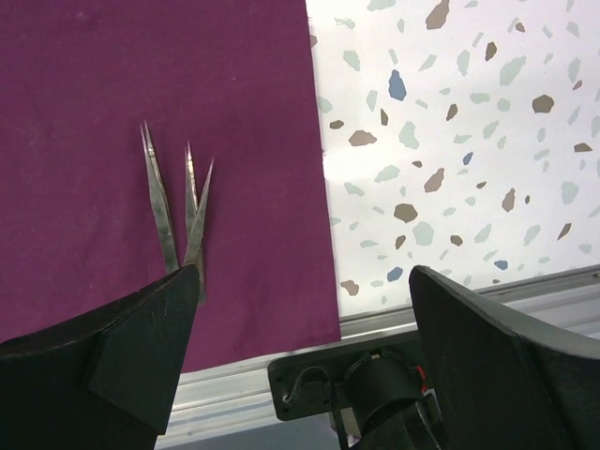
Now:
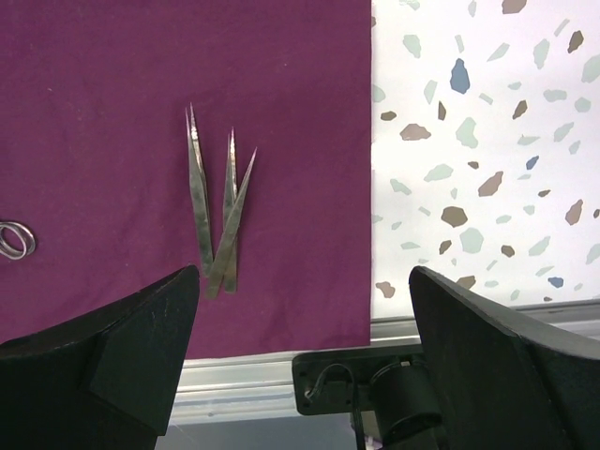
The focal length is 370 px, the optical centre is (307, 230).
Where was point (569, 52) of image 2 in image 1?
[486, 60]
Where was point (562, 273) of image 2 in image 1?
[505, 256]
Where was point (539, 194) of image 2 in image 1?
[477, 186]
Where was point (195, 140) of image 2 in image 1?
[152, 156]
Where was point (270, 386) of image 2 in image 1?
[248, 396]
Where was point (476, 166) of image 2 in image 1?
[420, 165]
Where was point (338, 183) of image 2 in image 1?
[296, 189]
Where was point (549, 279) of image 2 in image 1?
[495, 263]
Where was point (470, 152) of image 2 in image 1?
[413, 152]
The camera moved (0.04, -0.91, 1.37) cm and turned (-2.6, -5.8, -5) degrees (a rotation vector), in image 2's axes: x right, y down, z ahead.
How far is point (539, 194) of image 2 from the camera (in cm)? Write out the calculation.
In image 1: (477, 186)
Lens distortion: small
With the camera's turn undone = (477, 186) rotated by (2.6, 5.8, 5) degrees = (530, 184)
Shift in y = 184 - 194 = -10 px
Pixels from centre = 184 - 230 = -46 px
Depth = (focal length * move down - pixels from centre * move ahead) / shift = (370 * (-0.91) - (-46) * 1.37) / (-10) = (-336.7 - (-63.02)) / (-10) = -273.68 / (-10) = 27.4 cm
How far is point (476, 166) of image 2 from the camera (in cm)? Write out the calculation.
In image 1: (420, 165)
Lens distortion: small
With the camera's turn undone = (420, 165) rotated by (2.6, 5.8, 5) degrees = (470, 157)
Shift in y = 157 - 166 = -9 px, too small to triangulate
Depth: about 26.4 cm
